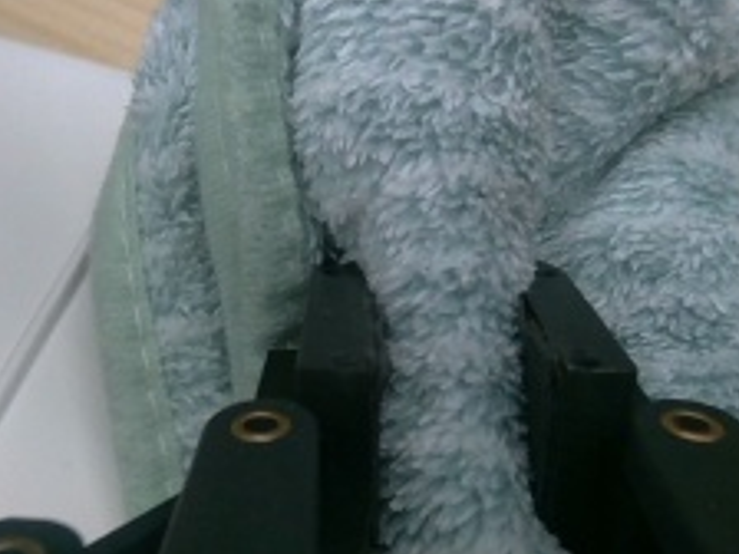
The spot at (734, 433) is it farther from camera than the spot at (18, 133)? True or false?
false

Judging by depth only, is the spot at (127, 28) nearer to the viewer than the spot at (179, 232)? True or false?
false

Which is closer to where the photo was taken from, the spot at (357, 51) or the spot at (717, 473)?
the spot at (717, 473)

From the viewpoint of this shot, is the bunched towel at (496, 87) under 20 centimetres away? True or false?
true

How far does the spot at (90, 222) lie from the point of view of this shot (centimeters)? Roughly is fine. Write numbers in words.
fourteen centimetres

